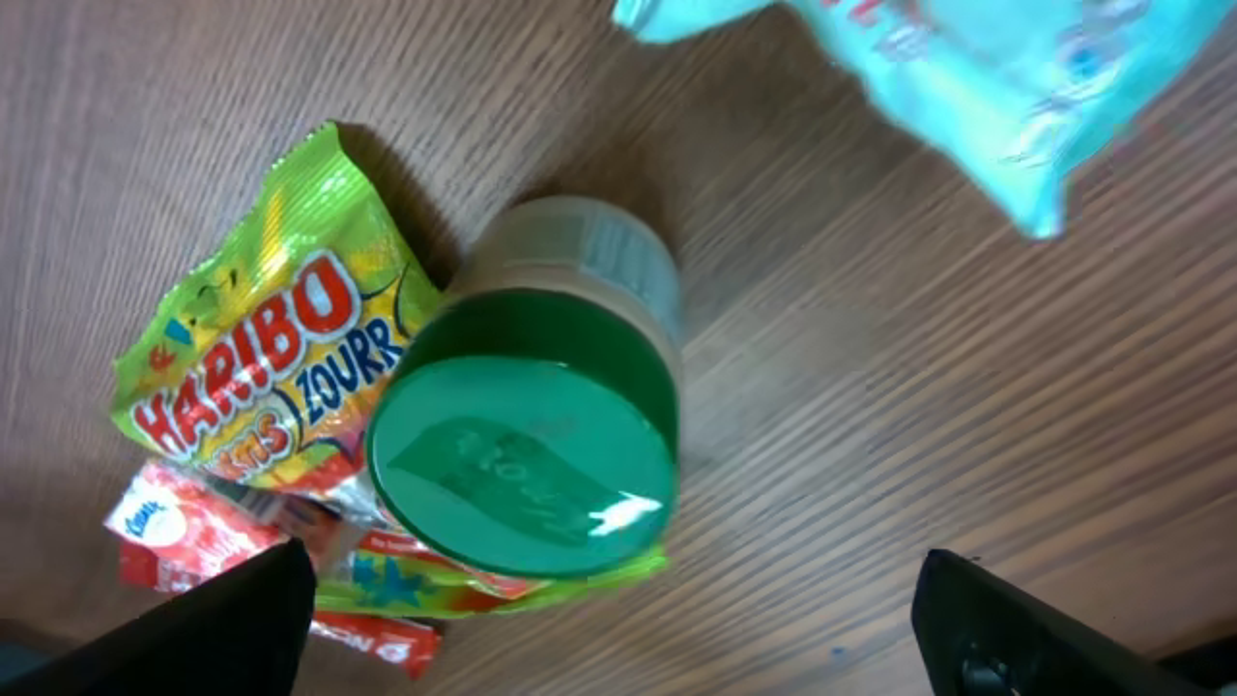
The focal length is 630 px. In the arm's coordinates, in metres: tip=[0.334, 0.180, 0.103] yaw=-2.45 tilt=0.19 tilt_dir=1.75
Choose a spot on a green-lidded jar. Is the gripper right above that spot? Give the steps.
Green-lidded jar: at (526, 464)
Where the gripper would land: (628, 435)
Error right in the picture ≈ -0.020 m
Error up in the picture ≈ -0.009 m
Picture right, in the arm's axes = (cos(yaw), sin(yaw)) = (cos(-2.45), sin(-2.45)) = (-0.770, -0.638)
Picture up, in the arm's axes = (-sin(yaw), cos(yaw)) = (0.638, -0.770)
Move = error right · picture right + error up · picture up = -0.020 · (-0.770, -0.638) + (-0.009) · (0.638, -0.770) = (0.010, 0.020) m
New position = tip + move = (0.334, 0.180) + (0.010, 0.020) = (0.344, 0.200) m
Length of the move = √(0.010² + 0.020²) = 0.022 m
Lined up (within 0.02 m)? 0.022 ≥ 0.02, so no
